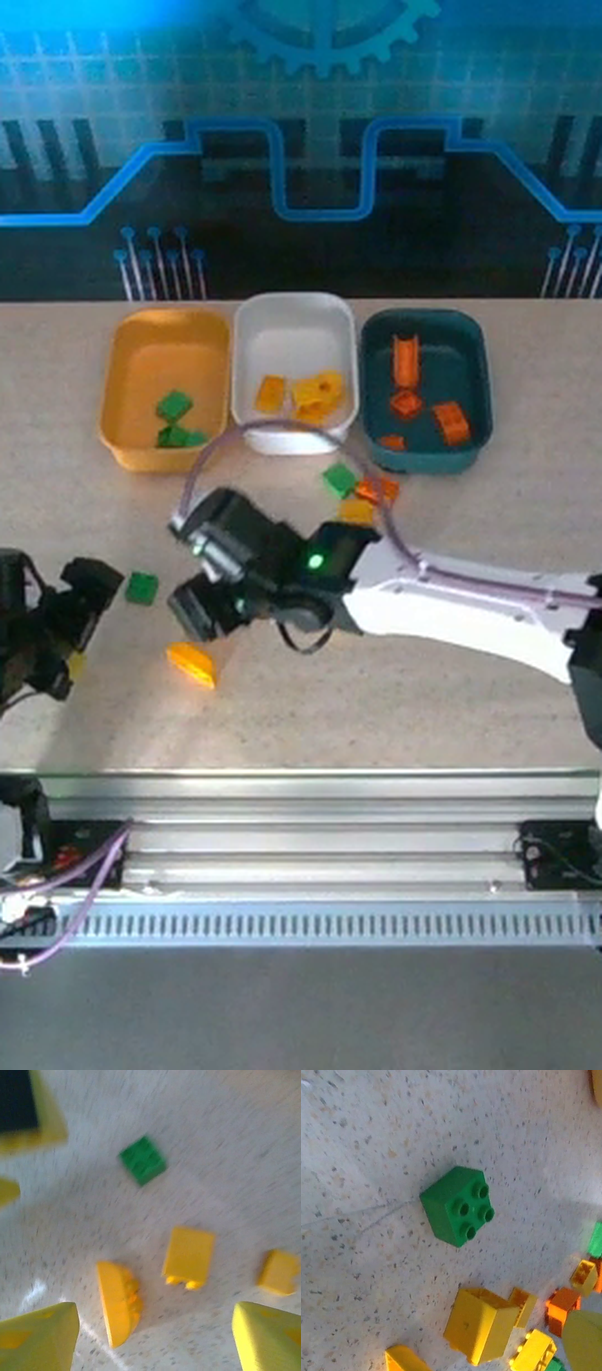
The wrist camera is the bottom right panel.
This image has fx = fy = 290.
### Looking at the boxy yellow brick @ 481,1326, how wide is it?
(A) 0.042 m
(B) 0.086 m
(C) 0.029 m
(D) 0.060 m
(A)

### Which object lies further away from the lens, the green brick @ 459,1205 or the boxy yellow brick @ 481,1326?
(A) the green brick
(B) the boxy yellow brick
(B)

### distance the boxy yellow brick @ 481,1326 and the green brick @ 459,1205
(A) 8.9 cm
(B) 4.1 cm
(A)

